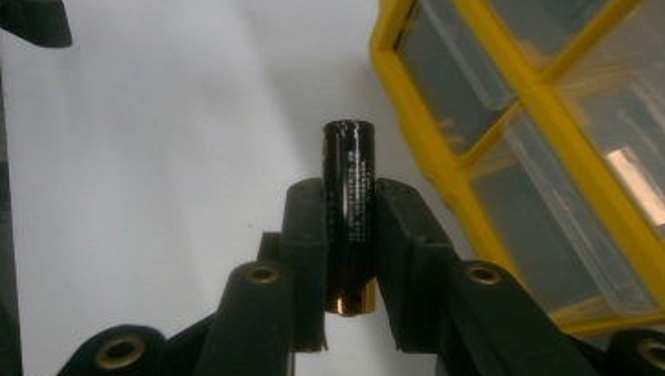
Not the pixel distance, the real one: how far is point column 180, row 21 from point column 309, row 85?
12.5cm
Which is at less depth: point column 180, row 21 or point column 65, row 356?
Point column 65, row 356
Could you estimate how far point column 309, row 85 is from the camera?
33.2cm
